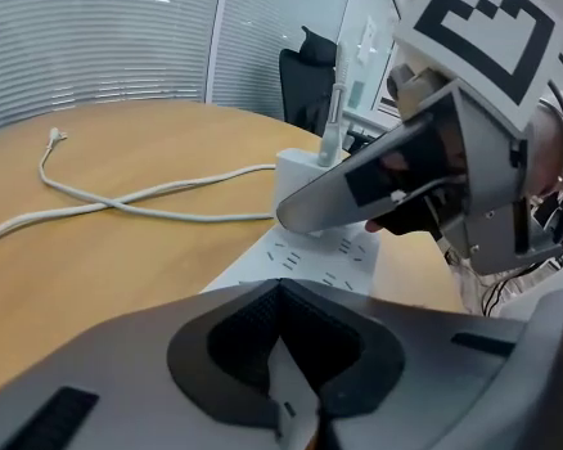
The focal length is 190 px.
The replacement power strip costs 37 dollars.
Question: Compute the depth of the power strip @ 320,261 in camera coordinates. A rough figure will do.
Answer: 15 cm

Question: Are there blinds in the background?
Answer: Yes, there are blinds behind the table.

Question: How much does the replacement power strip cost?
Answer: 37 dollars

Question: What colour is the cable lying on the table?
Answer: White

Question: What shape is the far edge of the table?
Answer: Curved, rounded

